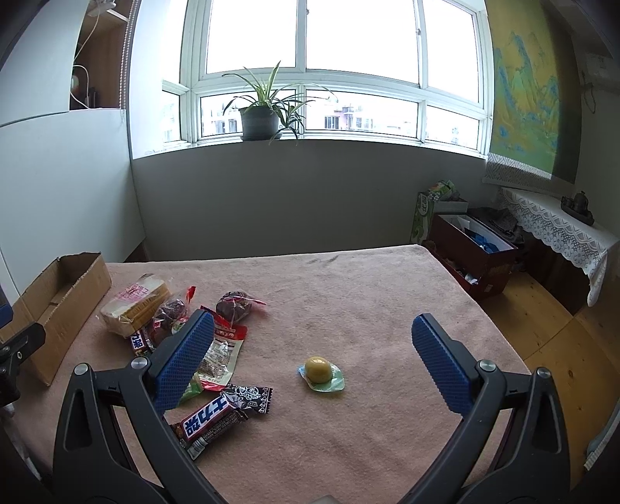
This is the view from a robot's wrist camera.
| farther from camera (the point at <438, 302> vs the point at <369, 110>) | the point at <369, 110> |
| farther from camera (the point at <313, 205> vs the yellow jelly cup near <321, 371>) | the point at <313, 205> |
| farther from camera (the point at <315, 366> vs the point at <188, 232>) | the point at <188, 232> |
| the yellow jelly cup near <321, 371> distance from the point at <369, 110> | 65.1 inches |
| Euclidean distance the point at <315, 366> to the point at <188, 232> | 31.2 inches |
